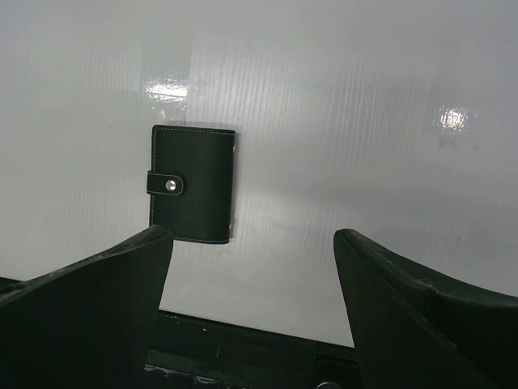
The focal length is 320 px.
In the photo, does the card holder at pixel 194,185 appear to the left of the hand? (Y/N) Y
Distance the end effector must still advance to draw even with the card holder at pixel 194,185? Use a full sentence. The approach depth from the fingertips to the card holder at pixel 194,185 is about 10.5 centimetres.
